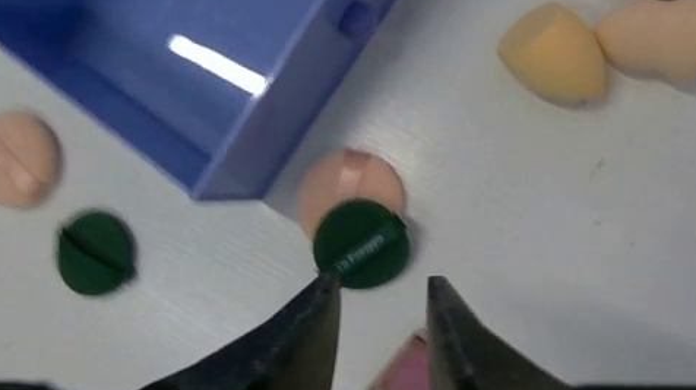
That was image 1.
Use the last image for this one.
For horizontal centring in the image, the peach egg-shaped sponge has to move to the left.
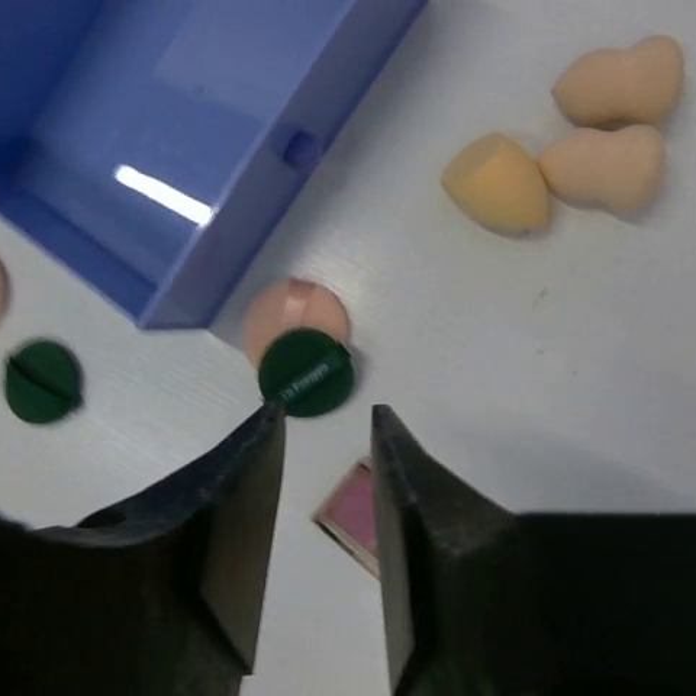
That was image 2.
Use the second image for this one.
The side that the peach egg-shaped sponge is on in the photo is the right.
